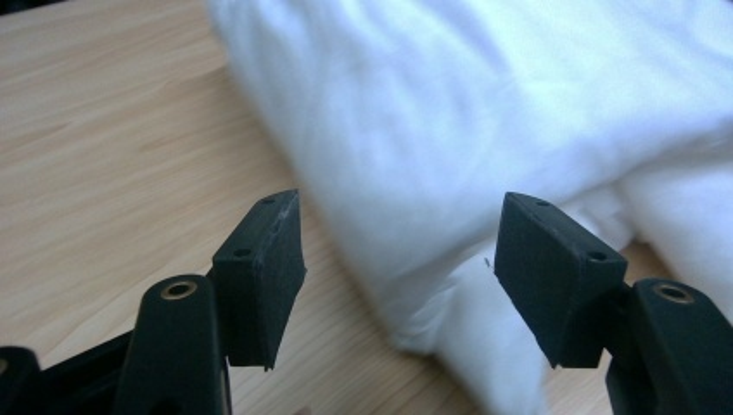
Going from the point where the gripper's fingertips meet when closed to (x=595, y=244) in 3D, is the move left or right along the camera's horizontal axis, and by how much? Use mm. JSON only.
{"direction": "right", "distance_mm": 36}

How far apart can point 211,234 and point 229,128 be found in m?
0.083

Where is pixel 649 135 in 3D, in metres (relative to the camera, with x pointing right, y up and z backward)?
(0.109, 0.028, -0.144)

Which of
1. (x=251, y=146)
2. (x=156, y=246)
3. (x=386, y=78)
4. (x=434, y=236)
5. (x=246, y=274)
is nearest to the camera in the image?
(x=246, y=274)

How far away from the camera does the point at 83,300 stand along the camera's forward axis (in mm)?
181

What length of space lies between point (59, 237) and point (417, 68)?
0.682 ft

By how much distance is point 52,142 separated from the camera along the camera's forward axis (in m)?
0.245

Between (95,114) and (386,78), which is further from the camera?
(95,114)

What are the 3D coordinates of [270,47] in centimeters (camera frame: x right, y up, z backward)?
(-5.2, 8.7, -20.3)

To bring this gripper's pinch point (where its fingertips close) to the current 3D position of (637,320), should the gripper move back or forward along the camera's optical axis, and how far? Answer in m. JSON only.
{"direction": "back", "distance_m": 0.050}

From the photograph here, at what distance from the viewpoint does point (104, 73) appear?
0.289 meters

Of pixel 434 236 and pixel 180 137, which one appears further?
pixel 180 137

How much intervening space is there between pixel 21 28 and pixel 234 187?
0.287 metres

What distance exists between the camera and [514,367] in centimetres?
15.0

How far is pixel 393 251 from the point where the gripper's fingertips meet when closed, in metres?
0.041

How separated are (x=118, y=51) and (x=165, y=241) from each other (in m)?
0.206

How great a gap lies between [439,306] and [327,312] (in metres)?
0.053

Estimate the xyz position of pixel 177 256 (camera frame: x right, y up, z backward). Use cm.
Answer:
(-9.9, -2.5, -19.5)

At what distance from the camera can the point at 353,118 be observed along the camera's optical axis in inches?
6.77

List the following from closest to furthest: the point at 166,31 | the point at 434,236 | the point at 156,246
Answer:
the point at 434,236 < the point at 156,246 < the point at 166,31

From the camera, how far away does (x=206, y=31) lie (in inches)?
12.64

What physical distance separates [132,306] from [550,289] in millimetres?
184

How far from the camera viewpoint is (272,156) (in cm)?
23.5

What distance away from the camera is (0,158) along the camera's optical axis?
23.7cm

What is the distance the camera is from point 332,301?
18.1 cm

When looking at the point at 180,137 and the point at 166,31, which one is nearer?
the point at 180,137

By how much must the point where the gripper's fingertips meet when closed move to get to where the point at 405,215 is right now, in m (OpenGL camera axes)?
(0.006, 0.004, -0.038)
